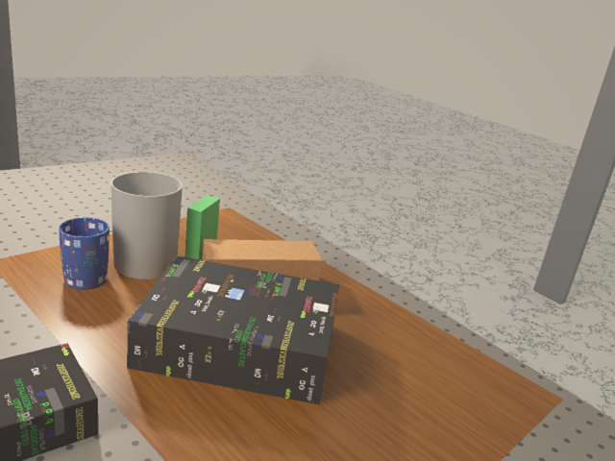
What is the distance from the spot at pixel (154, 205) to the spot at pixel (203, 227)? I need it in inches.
3.9 inches
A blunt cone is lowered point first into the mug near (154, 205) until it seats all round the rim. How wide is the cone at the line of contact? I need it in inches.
3.8 inches
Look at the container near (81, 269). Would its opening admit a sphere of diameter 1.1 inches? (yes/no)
yes
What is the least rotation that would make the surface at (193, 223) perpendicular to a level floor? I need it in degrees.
0°
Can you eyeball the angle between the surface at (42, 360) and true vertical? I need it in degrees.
90°
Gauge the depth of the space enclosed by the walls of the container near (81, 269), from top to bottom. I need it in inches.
3.0 inches
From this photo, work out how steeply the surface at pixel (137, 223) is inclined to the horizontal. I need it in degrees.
89°
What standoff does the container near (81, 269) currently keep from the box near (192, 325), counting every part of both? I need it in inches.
3.9 inches
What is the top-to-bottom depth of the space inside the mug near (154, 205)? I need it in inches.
4.9 inches
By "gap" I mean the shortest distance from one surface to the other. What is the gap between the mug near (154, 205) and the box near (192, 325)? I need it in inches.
2.3 inches
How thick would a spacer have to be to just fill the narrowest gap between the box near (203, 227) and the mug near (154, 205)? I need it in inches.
0.4 inches
